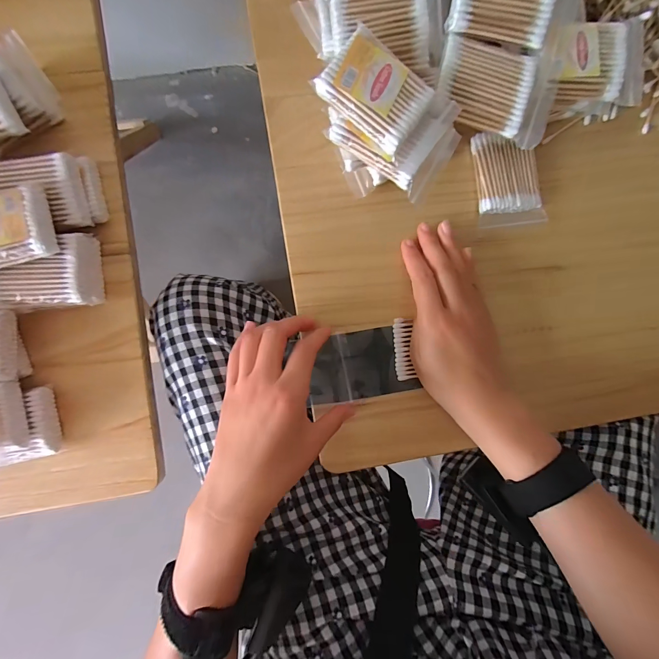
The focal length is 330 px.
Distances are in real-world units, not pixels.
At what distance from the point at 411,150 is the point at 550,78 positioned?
12.7 centimetres

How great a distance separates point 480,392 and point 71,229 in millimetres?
355

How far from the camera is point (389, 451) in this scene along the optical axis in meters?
0.309

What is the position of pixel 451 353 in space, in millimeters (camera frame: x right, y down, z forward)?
(98, 19, 263)

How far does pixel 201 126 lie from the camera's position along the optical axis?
32.24 inches

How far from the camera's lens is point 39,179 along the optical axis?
25.2 cm

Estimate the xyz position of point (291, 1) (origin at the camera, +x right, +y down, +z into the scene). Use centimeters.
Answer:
(-3.4, -29.5, 29.4)

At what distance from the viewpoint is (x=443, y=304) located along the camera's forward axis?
0.269 metres

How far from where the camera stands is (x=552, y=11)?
0.239 meters

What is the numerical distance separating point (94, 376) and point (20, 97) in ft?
0.755

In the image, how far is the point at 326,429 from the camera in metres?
0.259

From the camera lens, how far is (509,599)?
28.3 centimetres

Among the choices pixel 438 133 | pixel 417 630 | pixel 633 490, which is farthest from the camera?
pixel 633 490

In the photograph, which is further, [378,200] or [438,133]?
[378,200]

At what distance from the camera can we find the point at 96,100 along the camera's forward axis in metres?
0.290

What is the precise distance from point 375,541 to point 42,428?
0.307 m

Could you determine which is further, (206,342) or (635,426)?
(635,426)

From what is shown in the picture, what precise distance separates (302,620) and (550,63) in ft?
1.596

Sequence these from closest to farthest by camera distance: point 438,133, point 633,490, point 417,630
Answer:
point 438,133 < point 417,630 < point 633,490

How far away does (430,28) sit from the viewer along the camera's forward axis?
24.6 centimetres

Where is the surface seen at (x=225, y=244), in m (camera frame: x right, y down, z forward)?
(-0.271, -0.220, 0.846)

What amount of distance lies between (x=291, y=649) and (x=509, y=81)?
48.3 centimetres

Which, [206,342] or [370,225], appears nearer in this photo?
[206,342]
